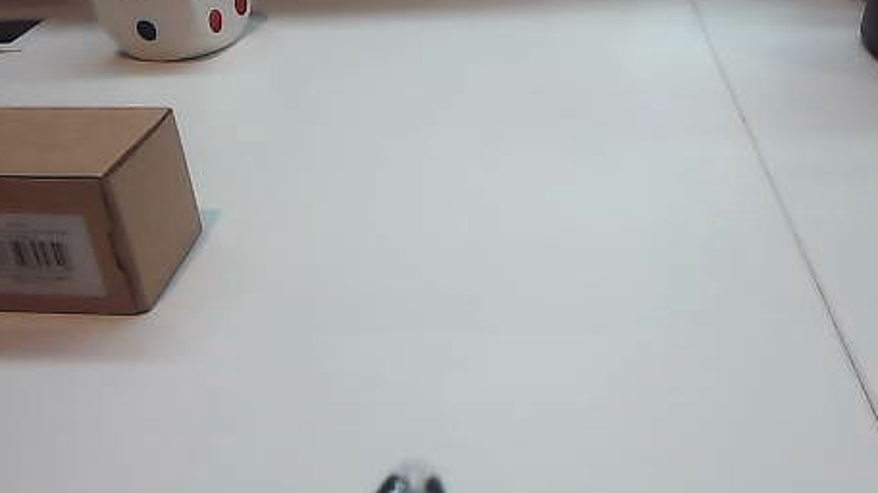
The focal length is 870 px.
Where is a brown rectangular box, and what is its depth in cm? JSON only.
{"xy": [2, 208], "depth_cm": 35.3}
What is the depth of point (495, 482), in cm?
28.4
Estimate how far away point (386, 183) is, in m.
0.454
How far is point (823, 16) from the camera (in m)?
0.624
